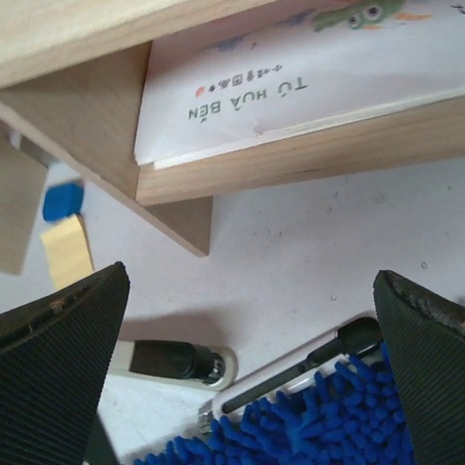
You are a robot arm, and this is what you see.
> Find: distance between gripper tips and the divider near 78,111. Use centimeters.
16.5 centimeters.
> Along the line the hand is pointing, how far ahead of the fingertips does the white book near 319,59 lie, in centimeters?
16.2 centimeters.
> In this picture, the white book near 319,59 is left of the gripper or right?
Right.
